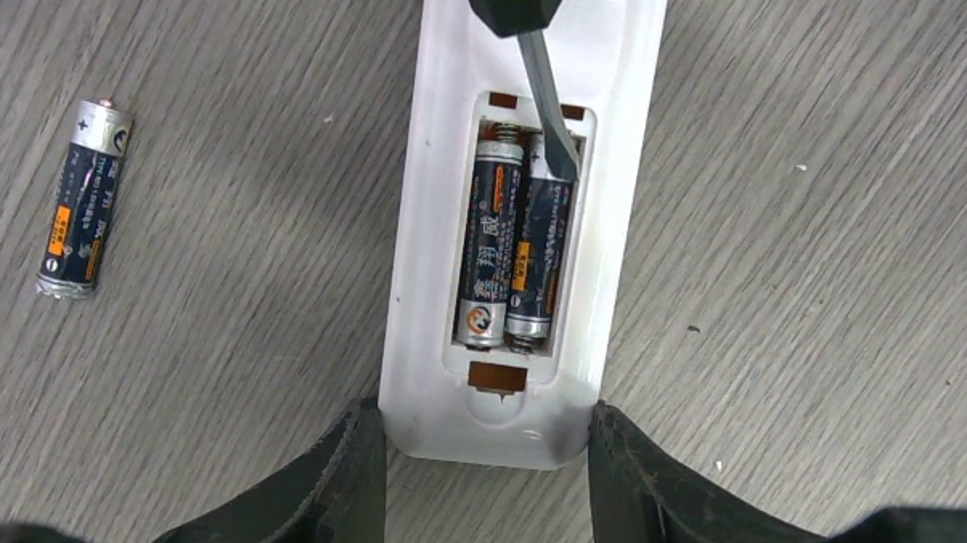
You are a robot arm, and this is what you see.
Input: Is the battery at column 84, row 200 positioned to the right of the end effector? Yes or no?
Output: No
Input: In the direction the gripper is pointing, would moving 0.45 in leave the fingertips short of the battery? Yes or no?
Output: Yes
